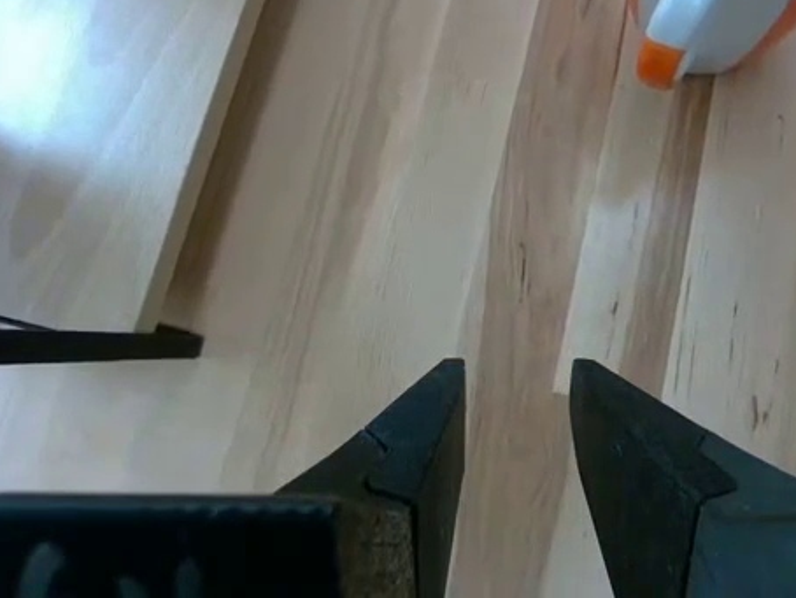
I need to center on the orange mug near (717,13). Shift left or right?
right

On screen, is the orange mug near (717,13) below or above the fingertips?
above

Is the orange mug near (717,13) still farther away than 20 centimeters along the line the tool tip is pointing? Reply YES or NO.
NO

